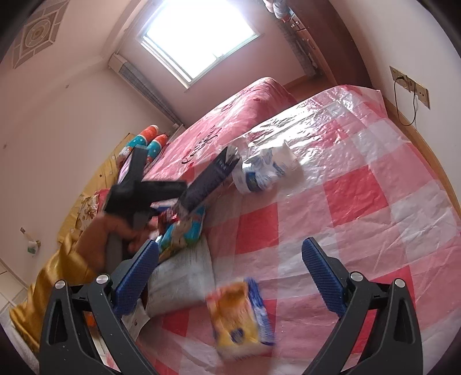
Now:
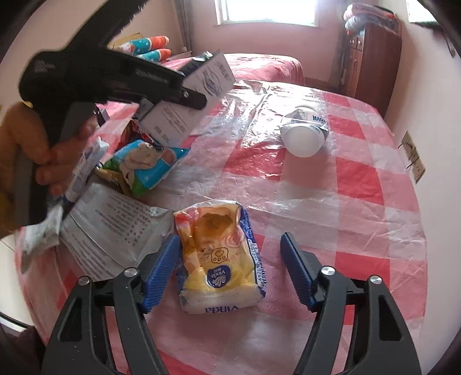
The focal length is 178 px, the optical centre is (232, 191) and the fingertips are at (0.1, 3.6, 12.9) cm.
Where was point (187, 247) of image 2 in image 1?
[216, 319]
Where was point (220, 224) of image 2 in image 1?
[236, 296]
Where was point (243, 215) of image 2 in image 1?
[251, 288]
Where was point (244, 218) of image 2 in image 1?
[252, 290]
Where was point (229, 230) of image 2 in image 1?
[242, 304]
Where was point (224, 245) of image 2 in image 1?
[239, 313]
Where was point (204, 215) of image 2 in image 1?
[224, 292]
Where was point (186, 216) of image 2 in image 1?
[213, 297]
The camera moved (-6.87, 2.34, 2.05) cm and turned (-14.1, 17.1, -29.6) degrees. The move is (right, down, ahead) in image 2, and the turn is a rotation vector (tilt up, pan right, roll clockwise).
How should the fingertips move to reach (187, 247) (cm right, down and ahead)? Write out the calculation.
Match in image 1: (216, 319)
Lens distortion: too large to triangulate
Estimated depth ≈ 11.3 cm
Right of the camera ≈ -3.0 cm
Down from the camera ≈ 3.8 cm
From the fingertips = (right, down, depth) - fingertips = (-3.0, 3.8, 11.3) - (0.1, 3.6, 12.9) = (-3.1, 0.2, -1.6) cm
If I closed now, would that point be between the fingertips? maybe
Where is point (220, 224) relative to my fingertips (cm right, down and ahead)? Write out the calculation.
Match in image 1: (236, 296)
Lens distortion: too large to triangulate
Estimated depth ≈ 12.4 cm
Right of the camera = (x - centre x) × depth / focal length = (220 - 232) × 12.4 / 178 = -0.8 cm
Down from the camera = (y - centre y) × depth / focal length = (224 - 191) × 12.4 / 178 = 2.3 cm
From the fingertips = (right, down, depth) - fingertips = (-0.8, 2.3, 12.4) - (0.1, 3.6, 12.9) = (-0.9, -1.3, -0.5) cm
If I closed now, would that point be between the fingertips? maybe
